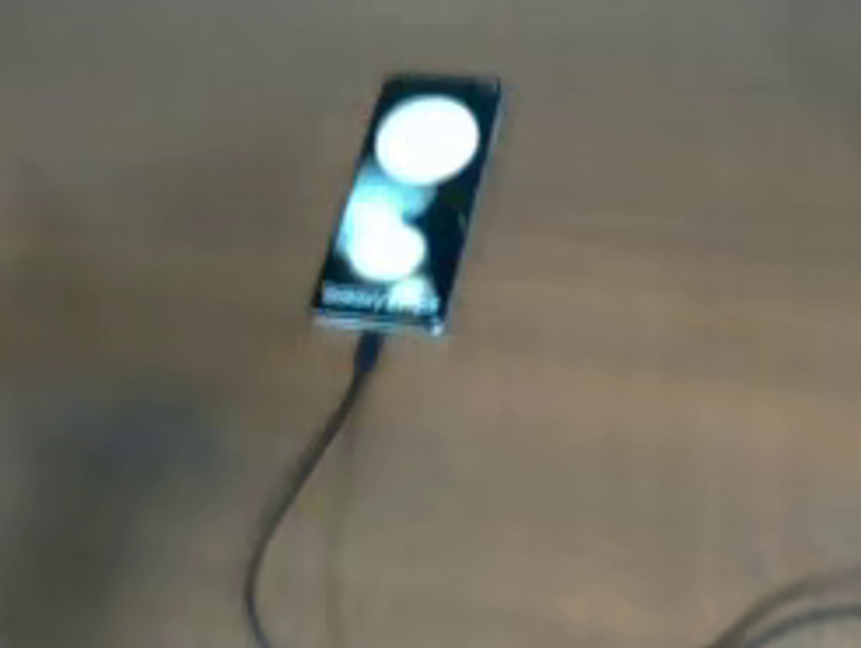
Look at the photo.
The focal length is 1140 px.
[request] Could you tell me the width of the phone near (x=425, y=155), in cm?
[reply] The width across the phone near (x=425, y=155) works out to 6.8 cm.
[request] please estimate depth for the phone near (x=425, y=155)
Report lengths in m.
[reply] Looking through the camera, the phone near (x=425, y=155) is about 0.616 m away.
